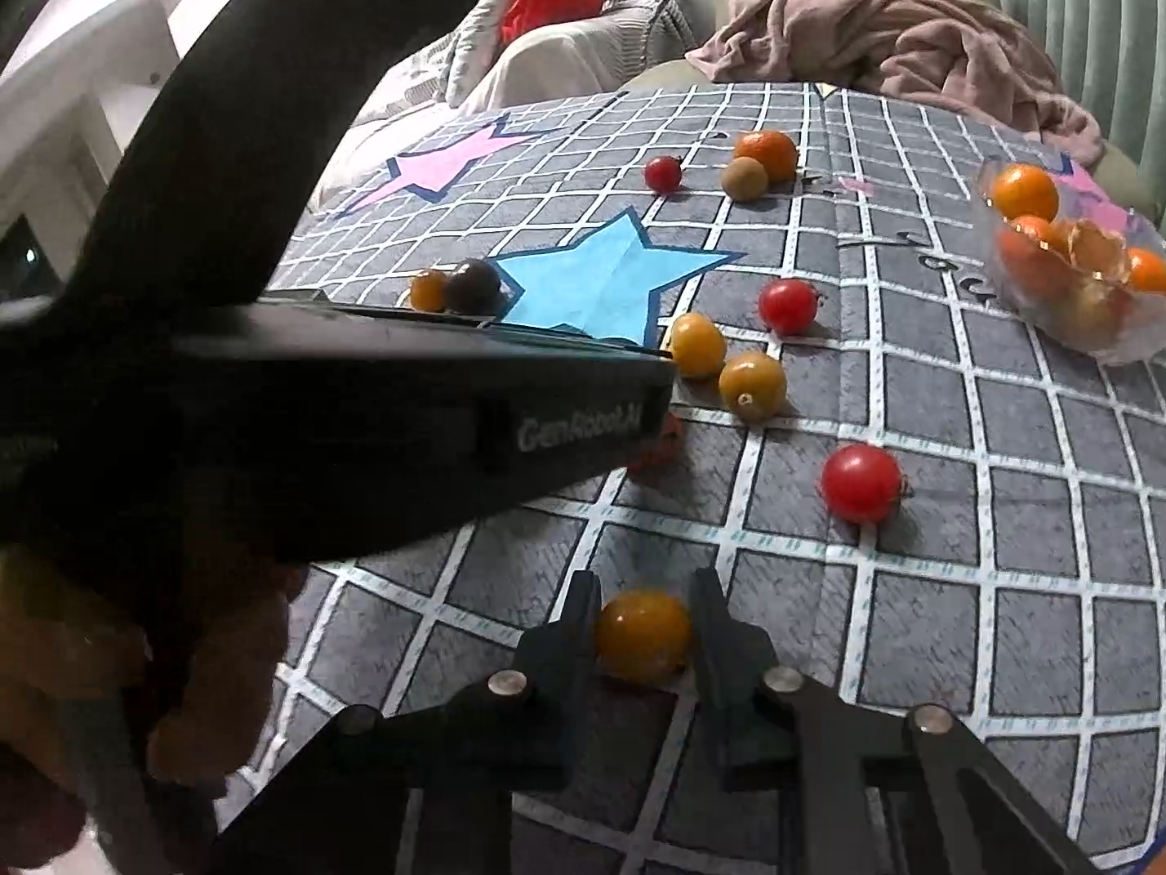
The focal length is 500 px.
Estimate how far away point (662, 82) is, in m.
0.662
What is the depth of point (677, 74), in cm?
66.9
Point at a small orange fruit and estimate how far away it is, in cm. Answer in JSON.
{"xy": [773, 148], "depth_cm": 24.0}
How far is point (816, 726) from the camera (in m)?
0.065
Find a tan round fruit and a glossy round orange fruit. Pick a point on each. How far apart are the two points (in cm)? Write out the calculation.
Tan round fruit: at (750, 384), depth ~ 14.9 cm
Glossy round orange fruit: at (642, 635), depth ~ 10.6 cm
Difference across the image ~ 7.0 cm
Depth difference = 14.9 - 10.6 = 4.3 cm
Straight-line distance = sqrt(difference across the image**2 + depth difference**2) = sqrt(7.0**2 + 4.3**2) = 8.2 cm
